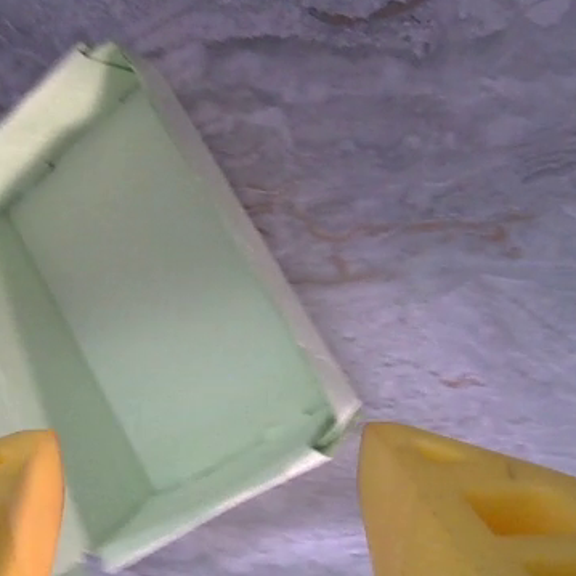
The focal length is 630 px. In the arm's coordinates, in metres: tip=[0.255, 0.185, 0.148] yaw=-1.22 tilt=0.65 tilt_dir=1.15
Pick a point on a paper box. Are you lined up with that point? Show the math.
Paper box: at (85, 288)
Going straight down, the gripper lands at: (400, 321)
Gap right in the image: about -0.130 m
Gap up in the image: about 0.007 m
Image right, in the arm's axes = (cos(yaw), sin(yaw)) = (cos(-1.22), sin(-1.22)) = (0.344, -0.939)
Image up, in the arm's axes = (-sin(yaw), cos(yaw)) = (0.939, 0.344)
Move = gap right * image right + gap up * image up = -0.130 * (0.344, -0.939) + 0.007 * (0.939, 0.344) = (-0.038, 0.124) m
Goal = tip + move = (0.255, 0.185) + (-0.038, 0.124) = (0.217, 0.309) m
Length of the move = sqrt((-0.038)^2 + 0.124^2) = 0.130 m
Lined up (within 0.02 m)? 0.130 >= 0.02, so no
